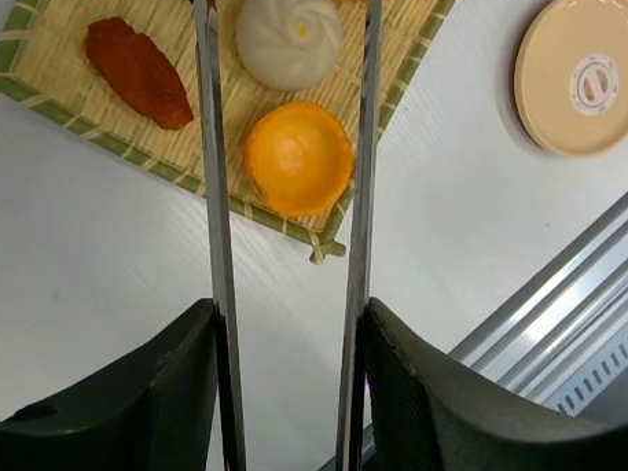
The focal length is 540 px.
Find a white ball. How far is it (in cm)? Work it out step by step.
Pixel: (287, 33)
Edge pixels: (237, 35), (341, 35)
Size in the image = 341 - 237 = 104 px
Physical size ≈ 5.6 cm
Distance = focal length × physical size / size in the image = 540 × 5.6 / 104 = 29.1 cm
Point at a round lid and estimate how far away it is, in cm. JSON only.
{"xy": [587, 54], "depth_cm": 37.2}
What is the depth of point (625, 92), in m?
0.39
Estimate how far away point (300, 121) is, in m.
0.30
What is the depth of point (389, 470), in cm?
10.9
